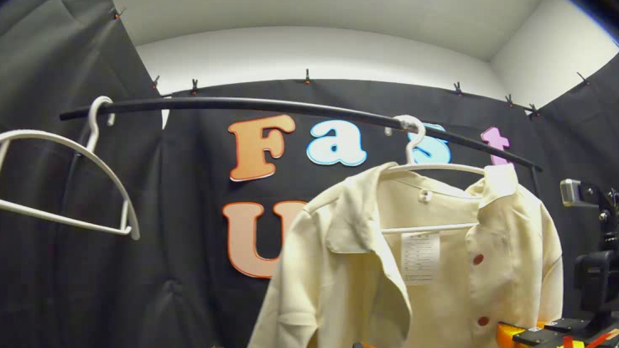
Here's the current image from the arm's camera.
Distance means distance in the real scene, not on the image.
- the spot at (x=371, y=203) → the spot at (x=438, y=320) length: 191 mm
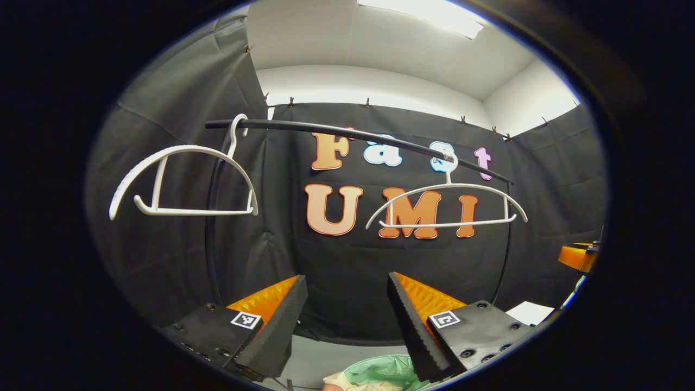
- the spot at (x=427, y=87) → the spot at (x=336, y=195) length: 1911 mm
